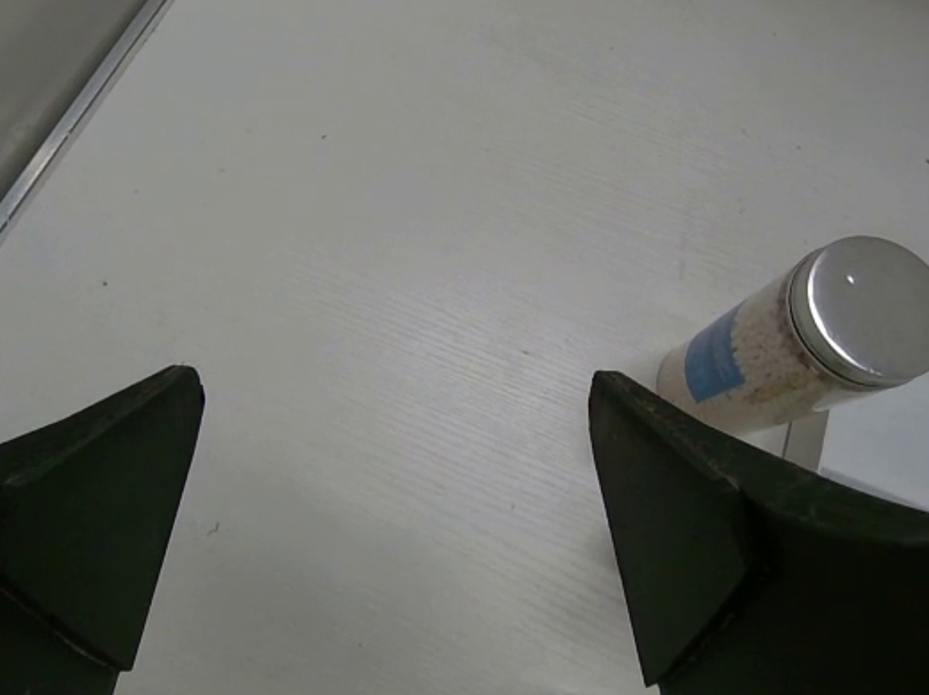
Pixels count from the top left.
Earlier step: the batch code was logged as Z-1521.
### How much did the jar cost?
Can't tell from the photo.

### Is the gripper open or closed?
Open.

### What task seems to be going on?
The gripper seems to be getting ready to pick up a jar with a silver lid.

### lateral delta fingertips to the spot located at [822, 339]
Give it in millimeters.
Right: 154mm.

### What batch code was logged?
Z-1521

